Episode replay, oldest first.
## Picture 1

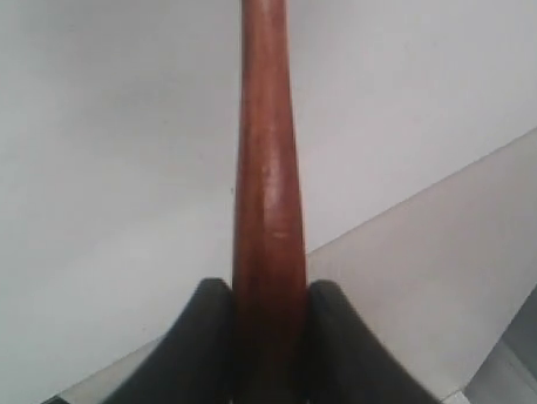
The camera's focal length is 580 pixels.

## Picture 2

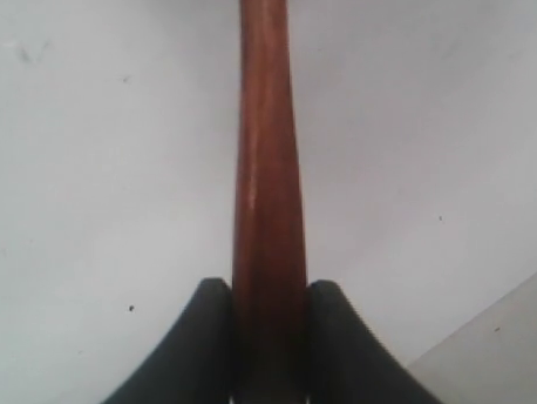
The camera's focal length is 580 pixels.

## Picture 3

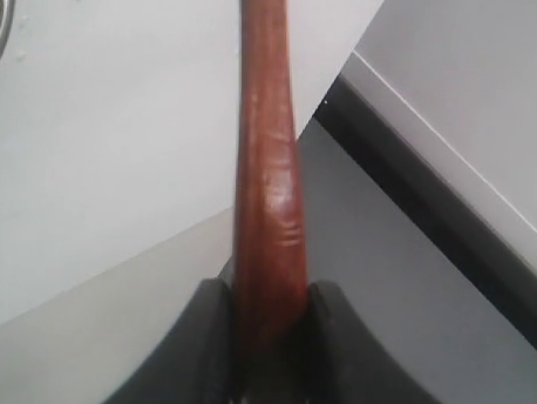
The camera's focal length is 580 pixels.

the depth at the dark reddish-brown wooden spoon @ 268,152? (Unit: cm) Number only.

11.7

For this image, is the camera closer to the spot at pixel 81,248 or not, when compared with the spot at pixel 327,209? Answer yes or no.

Yes.

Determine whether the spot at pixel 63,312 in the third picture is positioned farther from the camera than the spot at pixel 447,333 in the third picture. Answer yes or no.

No.

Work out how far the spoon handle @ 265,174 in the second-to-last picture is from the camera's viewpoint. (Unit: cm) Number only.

11.1

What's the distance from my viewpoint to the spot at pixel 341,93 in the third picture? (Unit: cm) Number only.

106.8

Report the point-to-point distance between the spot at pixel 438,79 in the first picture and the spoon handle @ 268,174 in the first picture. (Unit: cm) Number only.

29.1

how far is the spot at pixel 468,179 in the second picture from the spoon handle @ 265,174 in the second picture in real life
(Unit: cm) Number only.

21.8

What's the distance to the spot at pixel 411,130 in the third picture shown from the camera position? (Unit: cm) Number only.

102.0

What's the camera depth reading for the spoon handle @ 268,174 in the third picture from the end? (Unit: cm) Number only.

11.1

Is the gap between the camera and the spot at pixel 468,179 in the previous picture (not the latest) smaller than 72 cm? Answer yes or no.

Yes.

